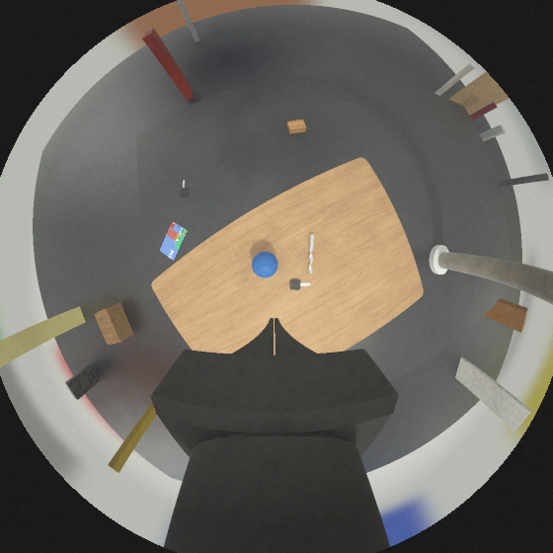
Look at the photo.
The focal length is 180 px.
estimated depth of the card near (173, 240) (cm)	41.1
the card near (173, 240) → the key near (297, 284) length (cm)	33.3
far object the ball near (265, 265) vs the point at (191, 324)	point at (191, 324)
